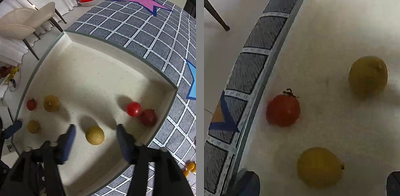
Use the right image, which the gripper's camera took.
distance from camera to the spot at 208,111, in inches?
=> 31.6 inches.
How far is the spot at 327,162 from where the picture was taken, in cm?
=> 11.2 centimeters.
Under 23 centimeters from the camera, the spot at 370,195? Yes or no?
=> Yes.
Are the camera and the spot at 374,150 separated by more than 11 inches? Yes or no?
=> No.
